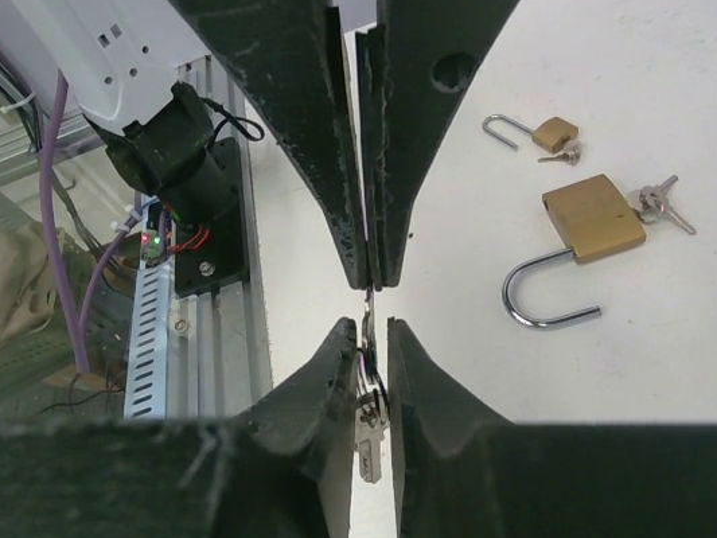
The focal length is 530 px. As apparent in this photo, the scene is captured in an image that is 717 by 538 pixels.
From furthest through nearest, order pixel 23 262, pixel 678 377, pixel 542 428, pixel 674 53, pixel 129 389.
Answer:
1. pixel 23 262
2. pixel 674 53
3. pixel 129 389
4. pixel 678 377
5. pixel 542 428

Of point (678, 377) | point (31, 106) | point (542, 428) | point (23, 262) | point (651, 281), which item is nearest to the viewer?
point (542, 428)

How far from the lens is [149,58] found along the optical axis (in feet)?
1.249

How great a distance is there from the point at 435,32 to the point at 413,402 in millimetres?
59

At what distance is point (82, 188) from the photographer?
76.6 cm

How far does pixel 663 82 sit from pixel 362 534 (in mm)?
448

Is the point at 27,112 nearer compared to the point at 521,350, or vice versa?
the point at 521,350

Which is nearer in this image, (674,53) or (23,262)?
(674,53)

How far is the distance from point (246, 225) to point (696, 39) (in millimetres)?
458

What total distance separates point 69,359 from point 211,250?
0.515m

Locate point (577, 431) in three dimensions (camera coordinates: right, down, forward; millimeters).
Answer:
(15, 11, 34)

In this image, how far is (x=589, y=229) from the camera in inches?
14.73

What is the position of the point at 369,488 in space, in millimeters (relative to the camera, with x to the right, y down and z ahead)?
(7, 139, 330)

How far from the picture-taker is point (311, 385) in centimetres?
9.6

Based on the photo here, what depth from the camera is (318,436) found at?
0.232 ft

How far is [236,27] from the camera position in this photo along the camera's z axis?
7.6cm

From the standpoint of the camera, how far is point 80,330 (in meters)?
0.451

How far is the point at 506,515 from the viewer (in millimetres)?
33

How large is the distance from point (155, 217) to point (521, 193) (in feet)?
1.210

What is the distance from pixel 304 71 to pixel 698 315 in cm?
34.1

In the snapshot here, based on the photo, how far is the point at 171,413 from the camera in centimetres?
41.0

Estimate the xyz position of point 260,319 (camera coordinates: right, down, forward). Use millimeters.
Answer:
(-81, 42, 438)

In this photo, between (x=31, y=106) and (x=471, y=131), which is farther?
(x=31, y=106)
